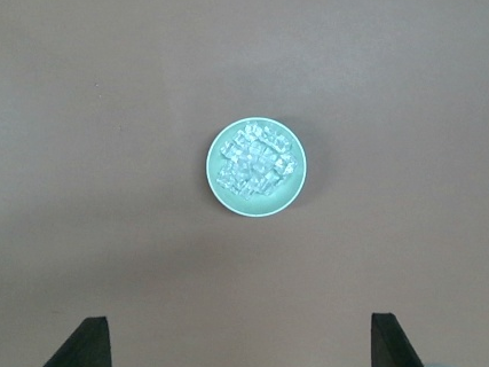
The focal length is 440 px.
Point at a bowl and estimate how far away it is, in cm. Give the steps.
Pixel: (213, 172)
Edges: (206, 167), (307, 167)
Size in the image = 307 − 206 = 101 px
True size ≈ 13.7 cm
Distance from the camera = focal length × true size ÷ size in the image = 440 × 13.7 ÷ 101 = 59.7 cm
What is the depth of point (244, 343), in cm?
67.7
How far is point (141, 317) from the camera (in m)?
0.667
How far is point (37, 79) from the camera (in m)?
0.626
